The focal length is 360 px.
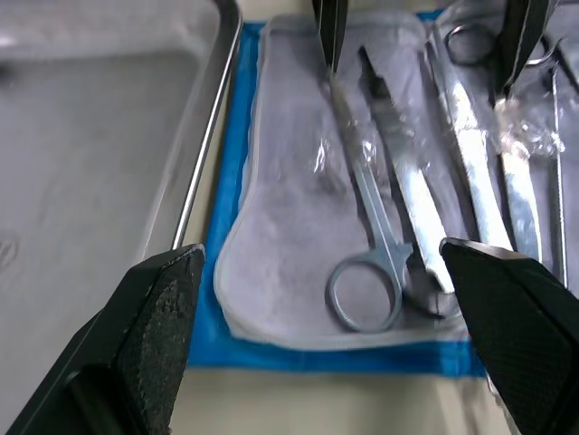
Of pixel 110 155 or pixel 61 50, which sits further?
pixel 61 50

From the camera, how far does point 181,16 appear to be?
7.99 inches

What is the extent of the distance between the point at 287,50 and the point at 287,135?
5.2 cm

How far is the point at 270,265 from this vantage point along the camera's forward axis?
13.0cm

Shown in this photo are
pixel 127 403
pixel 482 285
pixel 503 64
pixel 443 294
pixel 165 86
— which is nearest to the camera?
pixel 127 403

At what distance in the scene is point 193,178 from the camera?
0.519 feet

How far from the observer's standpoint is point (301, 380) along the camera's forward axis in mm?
117

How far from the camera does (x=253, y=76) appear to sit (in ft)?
0.573

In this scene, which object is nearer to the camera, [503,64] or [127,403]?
[127,403]

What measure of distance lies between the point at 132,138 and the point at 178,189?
0.156ft

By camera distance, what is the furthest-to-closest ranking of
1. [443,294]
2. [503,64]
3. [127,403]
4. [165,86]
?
[165,86] > [503,64] > [443,294] > [127,403]

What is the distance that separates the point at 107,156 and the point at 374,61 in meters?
0.140

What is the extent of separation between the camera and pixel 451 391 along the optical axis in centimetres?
10.8

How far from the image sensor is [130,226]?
6.29 inches

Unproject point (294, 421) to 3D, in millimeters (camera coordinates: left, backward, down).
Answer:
(-1, -113, 65)

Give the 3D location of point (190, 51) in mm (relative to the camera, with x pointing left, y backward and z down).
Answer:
(59, -211, -97)

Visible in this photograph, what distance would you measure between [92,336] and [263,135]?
0.117 m

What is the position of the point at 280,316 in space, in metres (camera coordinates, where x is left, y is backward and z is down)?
(0.003, -0.120, 0.034)

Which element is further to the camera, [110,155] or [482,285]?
[110,155]

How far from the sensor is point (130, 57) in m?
0.216

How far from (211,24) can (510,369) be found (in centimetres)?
21.1

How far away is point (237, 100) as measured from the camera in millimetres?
168
